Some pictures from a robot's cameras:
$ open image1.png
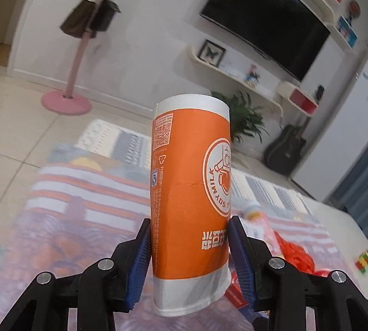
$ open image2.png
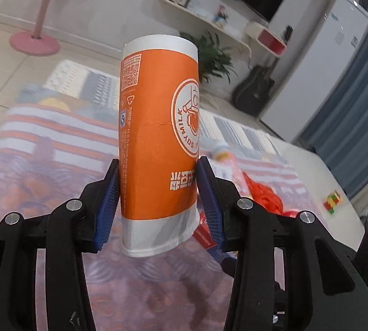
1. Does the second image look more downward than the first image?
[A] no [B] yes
B
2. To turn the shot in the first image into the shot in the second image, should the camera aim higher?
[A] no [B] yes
A
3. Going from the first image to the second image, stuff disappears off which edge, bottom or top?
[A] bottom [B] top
B
